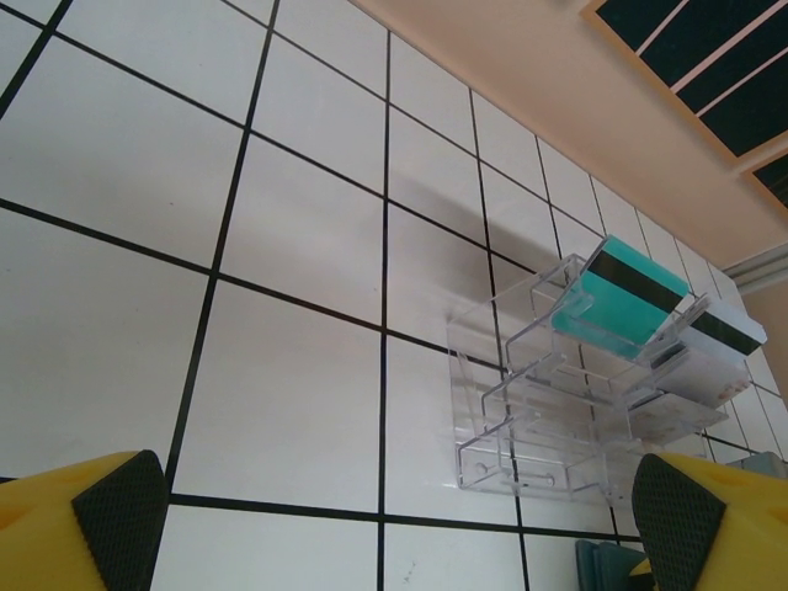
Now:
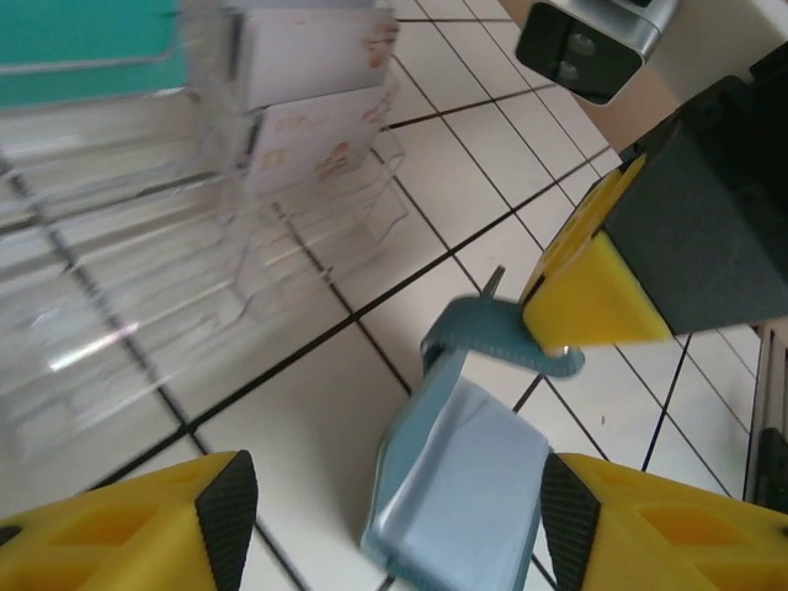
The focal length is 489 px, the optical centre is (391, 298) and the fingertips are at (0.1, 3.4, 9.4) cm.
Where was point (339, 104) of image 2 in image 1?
[694, 408]
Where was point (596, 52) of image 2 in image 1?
out of view
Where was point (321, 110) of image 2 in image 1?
[685, 407]
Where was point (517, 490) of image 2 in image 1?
out of view
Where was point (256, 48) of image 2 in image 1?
[682, 364]
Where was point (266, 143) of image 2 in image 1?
[647, 407]
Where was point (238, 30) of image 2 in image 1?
[677, 351]
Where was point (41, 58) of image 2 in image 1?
[605, 327]
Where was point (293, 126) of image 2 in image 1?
[668, 407]
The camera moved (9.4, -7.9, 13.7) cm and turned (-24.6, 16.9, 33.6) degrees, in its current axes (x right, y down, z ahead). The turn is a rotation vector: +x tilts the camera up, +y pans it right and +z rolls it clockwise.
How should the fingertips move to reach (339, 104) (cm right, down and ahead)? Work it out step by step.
Same point in image 1: (694, 408)
Lens distortion: small
Corrected for the turn = (694, 408) rotated by (24.6, -16.9, -33.6) degrees = (489, 69)
Shift in x = 489 - 339 = 150 px
Pixels from centre = 489 - 391 = 98 px
Depth = (focal length * move right - pixels from centre * move ahead) / shift = (489 * 9.4 - 98 * 13.7) / 150 = (4596.6 - 1342.6) / 150 = 3254 / 150 = 21.7 cm
Right of the camera = (x - centre x) * depth / focal length = (339 - 391) * 21.7 / 489 = -2.3 cm
Down from the camera = (y - centre y) * depth / focal length = (104 - 298) * 21.7 / 489 = -8.6 cm
Offset = (right, down, depth) - fingertips = (-2.3, -8.6, 21.7) - (0.1, 3.4, 9.4) = (-2.4, -12.0, 12.3) cm
Between the fingers? no
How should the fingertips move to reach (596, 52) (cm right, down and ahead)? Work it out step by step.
Same point in image 1: out of view, so can't triangulate
Estimated depth ≈ 16.1 cm
Right of the camera = (x - centre x) * depth / focal length = (596 - 391) * 16.1 / 489 = 6.7 cm
Down from the camera = (y - centre y) * depth / focal length = (52 - 298) * 16.1 / 489 = -8.1 cm
Offset = (right, down, depth) - fingertips = (6.7, -8.1, 16.1) - (0.1, 3.4, 9.4) = (6.6, -11.5, 6.7) cm
Between the fingers? no
